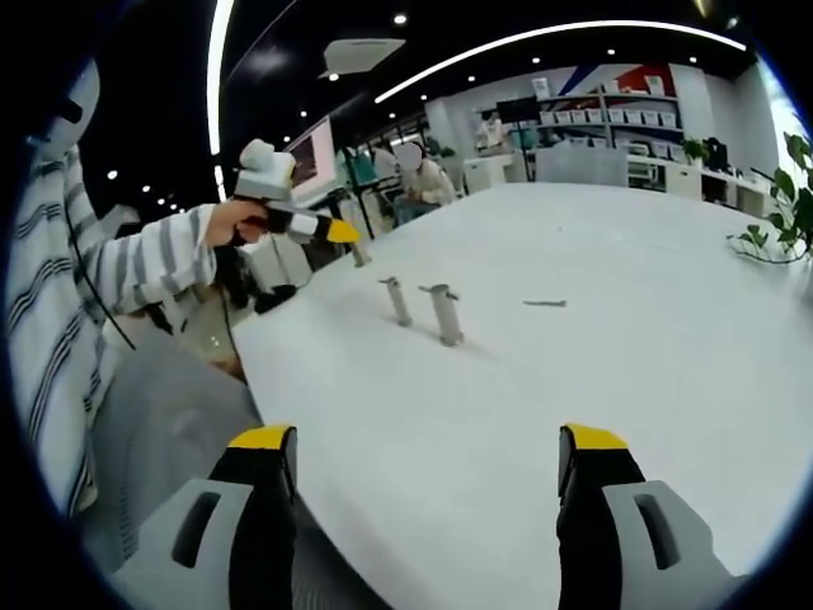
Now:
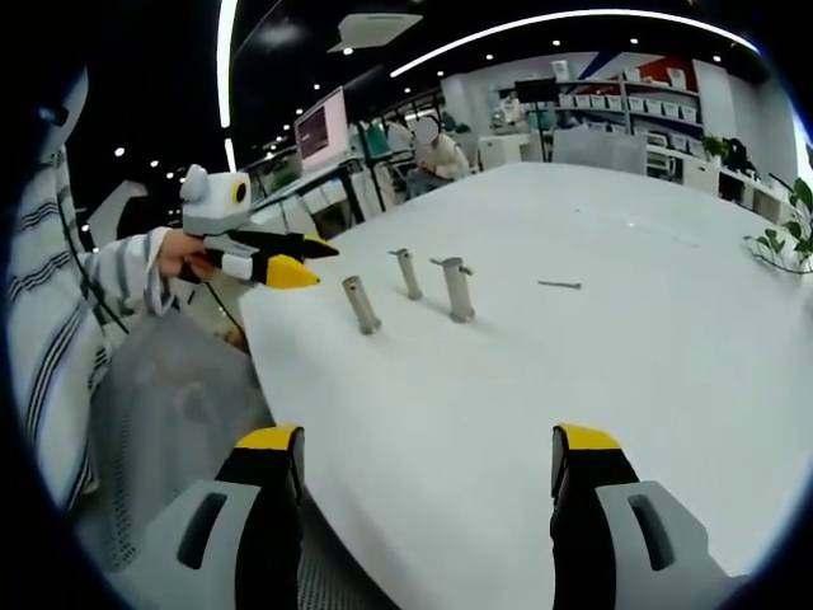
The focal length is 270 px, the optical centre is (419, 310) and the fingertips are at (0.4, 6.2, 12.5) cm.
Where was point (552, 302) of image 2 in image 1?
[538, 321]
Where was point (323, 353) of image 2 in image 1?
[317, 378]
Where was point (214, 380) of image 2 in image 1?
[210, 406]
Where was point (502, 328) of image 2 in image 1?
[490, 349]
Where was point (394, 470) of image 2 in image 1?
[390, 483]
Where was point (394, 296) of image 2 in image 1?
[384, 323]
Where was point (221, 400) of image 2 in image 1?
[218, 426]
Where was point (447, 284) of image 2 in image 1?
[436, 309]
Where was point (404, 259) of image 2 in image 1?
[393, 288]
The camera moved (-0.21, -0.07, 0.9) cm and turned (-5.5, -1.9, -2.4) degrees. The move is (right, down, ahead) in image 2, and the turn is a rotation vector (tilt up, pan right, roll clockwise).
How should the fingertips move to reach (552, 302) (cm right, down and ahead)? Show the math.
Match in image 1: (538, 321)
Lens distortion: small
With the camera's turn undone = (538, 321) rotated by (5.5, 1.9, 2.4) degrees = (549, 300)
Parallax in x = 549 - 552 = -3 px, too small to triangulate
Depth by eye ≈ 26.0 cm
Right of the camera ≈ 13.9 cm
Down from the camera ≈ -0.9 cm
Offset = (right, down, depth) - fingertips = (13.9, -0.9, 26.0) - (0.4, 6.2, 12.5) = (13.5, -7.1, 13.5) cm
Is that point where the fingertips would close? no
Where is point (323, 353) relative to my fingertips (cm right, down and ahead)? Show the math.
Match in image 1: (317, 378)
Lens distortion: small
With the camera's turn undone = (317, 378) rotated by (5.5, 1.9, 2.4) degrees = (327, 346)
Parallax in y = 346 - 353 = -7 px, too small to triangulate
Depth by eye ≈ 28.9 cm
Right of the camera ≈ -10.9 cm
Down from the camera ≈ 4.9 cm
Offset = (right, down, depth) - fingertips = (-10.9, 4.9, 28.9) - (0.4, 6.2, 12.5) = (-11.3, -1.3, 16.4) cm
Is that point where the fingertips would close? no
